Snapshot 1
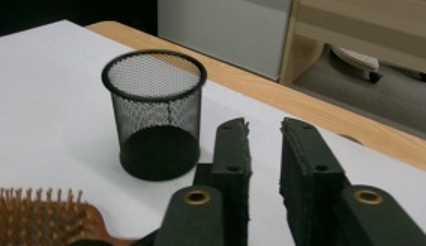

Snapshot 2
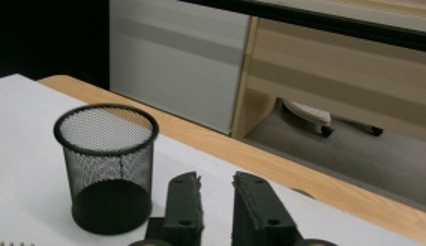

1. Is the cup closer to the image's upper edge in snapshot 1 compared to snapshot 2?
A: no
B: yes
B: yes
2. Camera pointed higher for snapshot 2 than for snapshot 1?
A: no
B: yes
B: yes
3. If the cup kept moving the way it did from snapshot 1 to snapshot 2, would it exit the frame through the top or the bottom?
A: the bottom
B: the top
A: the bottom
